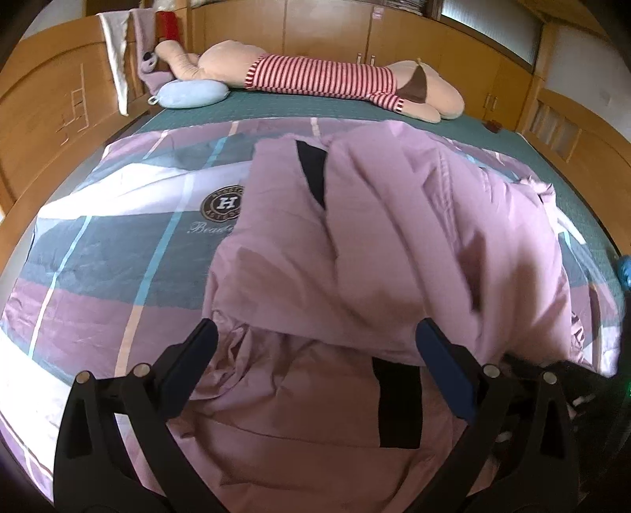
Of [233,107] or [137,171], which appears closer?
[137,171]

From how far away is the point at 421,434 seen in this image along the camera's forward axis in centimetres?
13.6

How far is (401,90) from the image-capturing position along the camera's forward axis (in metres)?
0.691

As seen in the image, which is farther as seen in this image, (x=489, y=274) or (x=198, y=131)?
(x=198, y=131)

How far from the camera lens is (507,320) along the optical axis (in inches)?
5.47

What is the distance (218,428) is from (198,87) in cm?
88.9

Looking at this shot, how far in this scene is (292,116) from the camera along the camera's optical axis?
0.598m

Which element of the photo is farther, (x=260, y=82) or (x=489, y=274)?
(x=260, y=82)

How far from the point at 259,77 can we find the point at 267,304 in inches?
32.55

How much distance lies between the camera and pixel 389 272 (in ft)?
0.495

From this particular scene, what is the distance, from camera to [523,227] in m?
0.158

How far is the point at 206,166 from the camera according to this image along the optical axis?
1.275 ft

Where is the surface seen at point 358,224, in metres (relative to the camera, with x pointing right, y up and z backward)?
(0.029, 0.019, -0.166)

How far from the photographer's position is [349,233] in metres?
0.165

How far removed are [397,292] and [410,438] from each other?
0.118 metres

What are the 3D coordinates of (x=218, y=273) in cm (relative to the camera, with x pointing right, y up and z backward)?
(-8.8, -2.0, -20.6)

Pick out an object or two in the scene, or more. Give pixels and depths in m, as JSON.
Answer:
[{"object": "pink garment", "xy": [355, 236], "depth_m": 0.163}]

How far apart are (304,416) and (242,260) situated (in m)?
0.135
